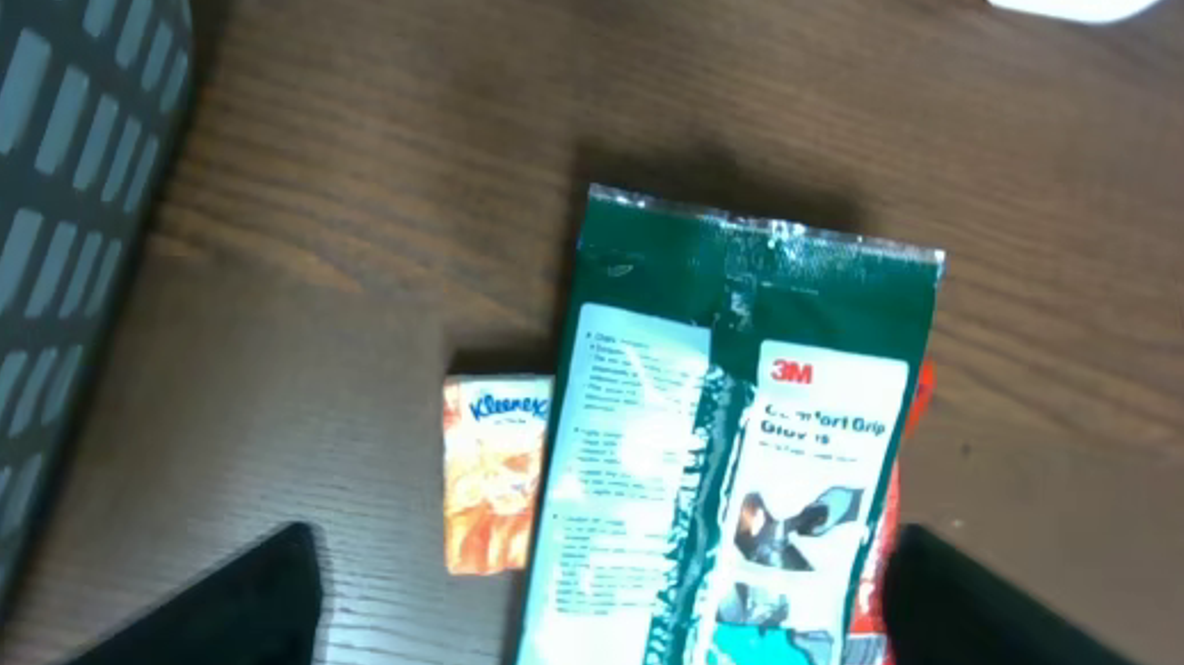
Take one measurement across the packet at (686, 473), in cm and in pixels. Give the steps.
Real size ≈ 13.1 cm
Opposite edges: (552, 448), (878, 509)
Apparent size = √((878 - 552)² + (509 - 448)²) = 332 px
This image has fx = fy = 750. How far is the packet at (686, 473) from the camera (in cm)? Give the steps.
Distance from the camera = focal length × real size / apparent size = 750 × 13.1 / 332 = 29.6 cm
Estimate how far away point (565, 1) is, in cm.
33.1
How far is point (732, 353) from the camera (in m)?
0.282
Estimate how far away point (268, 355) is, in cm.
29.6
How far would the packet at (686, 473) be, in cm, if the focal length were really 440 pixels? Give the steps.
Distance from the camera = focal length × real size / apparent size = 440 × 13.1 / 332 = 17.4 cm
